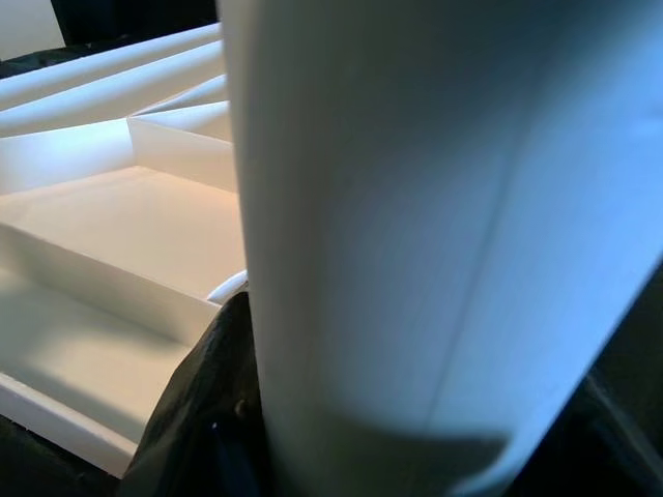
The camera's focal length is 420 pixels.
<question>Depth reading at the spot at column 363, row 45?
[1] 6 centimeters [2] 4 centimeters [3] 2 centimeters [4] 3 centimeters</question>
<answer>2</answer>
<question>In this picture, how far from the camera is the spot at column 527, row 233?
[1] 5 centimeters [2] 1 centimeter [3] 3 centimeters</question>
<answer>1</answer>
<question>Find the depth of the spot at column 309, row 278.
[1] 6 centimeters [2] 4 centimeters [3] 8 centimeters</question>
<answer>1</answer>
